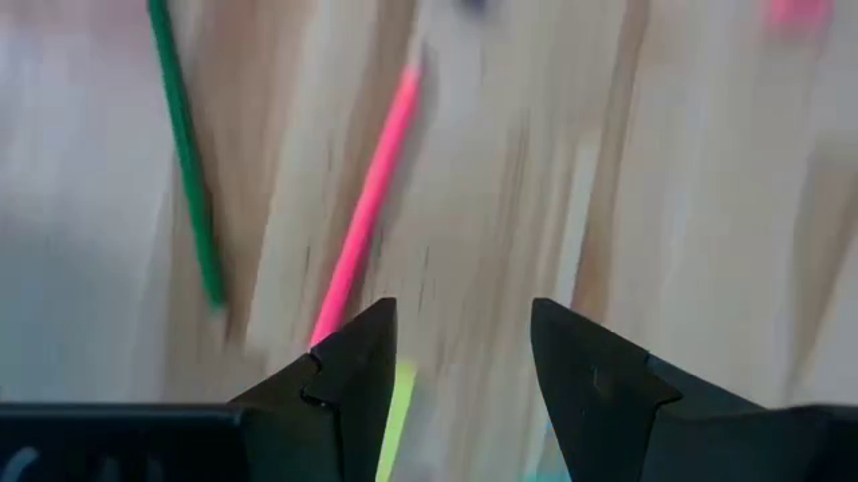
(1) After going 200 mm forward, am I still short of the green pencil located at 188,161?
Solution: no
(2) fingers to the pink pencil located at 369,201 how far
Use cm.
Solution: 8.8 cm
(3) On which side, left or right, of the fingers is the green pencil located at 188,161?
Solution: left
